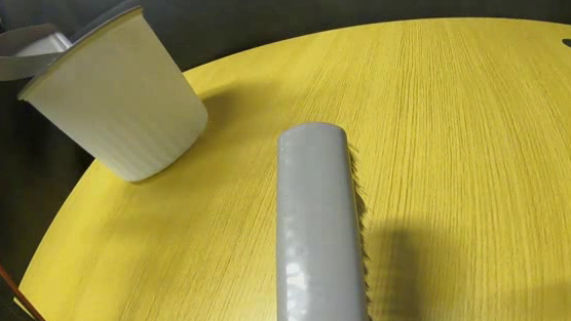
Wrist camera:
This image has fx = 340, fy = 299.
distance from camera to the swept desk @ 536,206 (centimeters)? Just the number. 16.9
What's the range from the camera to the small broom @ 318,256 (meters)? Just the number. 0.105
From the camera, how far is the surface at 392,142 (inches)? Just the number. 10.1
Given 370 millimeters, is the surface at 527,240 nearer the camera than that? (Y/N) Y
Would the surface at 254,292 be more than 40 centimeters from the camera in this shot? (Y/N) N
